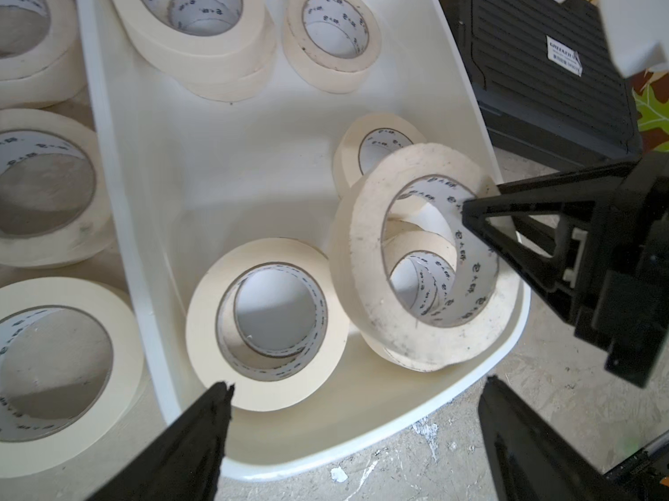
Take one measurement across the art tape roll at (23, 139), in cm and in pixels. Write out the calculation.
Physical size ≈ 11.4 cm
Edges: (27, 109), (27, 266)
Size in the image = 266 - 109 = 157 px
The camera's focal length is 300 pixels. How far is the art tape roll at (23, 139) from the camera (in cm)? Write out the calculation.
Depth = focal length · physical size / size in the image = 300 · 11.4 / 157 = 21.8 cm
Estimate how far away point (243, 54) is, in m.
0.265
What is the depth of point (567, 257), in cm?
14.8
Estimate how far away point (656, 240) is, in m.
0.096
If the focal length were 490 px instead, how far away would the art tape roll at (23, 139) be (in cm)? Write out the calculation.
Depth = focal length · physical size / size in the image = 490 · 11.4 / 157 = 35.6 cm
